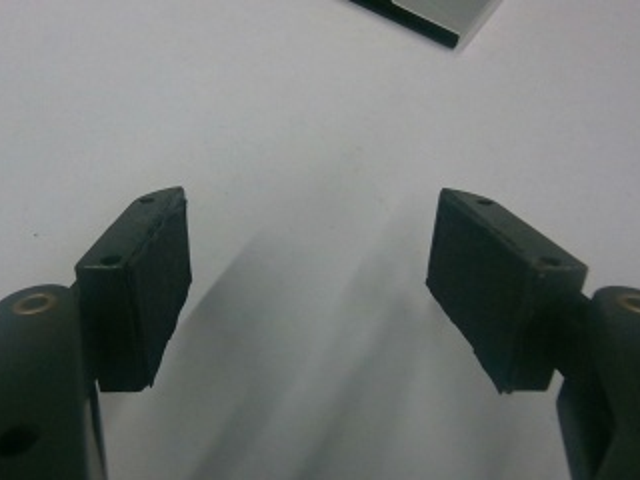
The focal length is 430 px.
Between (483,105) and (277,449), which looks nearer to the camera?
(277,449)

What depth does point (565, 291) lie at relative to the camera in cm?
7.5

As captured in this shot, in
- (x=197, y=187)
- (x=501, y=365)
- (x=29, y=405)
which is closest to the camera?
(x=29, y=405)

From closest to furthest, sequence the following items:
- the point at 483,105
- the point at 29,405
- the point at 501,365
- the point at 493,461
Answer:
the point at 29,405, the point at 501,365, the point at 493,461, the point at 483,105

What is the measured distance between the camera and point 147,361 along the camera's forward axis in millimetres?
75

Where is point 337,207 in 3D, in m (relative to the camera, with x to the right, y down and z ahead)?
(0.005, -0.010, 0.130)

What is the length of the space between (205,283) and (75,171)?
0.184 feet

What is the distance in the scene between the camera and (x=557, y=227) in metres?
0.134

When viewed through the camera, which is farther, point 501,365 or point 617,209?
point 617,209

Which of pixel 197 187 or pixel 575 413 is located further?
pixel 197 187

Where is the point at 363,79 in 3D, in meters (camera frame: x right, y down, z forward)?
(0.015, -0.056, 0.153)

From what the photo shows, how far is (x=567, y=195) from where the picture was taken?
13.9 cm

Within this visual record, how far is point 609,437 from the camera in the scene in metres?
0.061

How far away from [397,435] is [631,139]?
0.124 meters

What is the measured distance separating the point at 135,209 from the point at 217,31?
0.098 meters

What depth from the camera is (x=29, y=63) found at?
14.2 cm

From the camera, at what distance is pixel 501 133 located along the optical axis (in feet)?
0.483

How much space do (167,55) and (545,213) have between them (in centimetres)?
13.5

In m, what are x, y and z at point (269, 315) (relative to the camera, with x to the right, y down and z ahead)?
(-0.014, 0.020, 0.114)

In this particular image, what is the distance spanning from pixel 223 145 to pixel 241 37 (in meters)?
0.049

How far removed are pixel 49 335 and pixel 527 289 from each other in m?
0.076

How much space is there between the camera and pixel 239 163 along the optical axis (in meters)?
0.133

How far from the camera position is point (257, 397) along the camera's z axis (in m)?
0.104
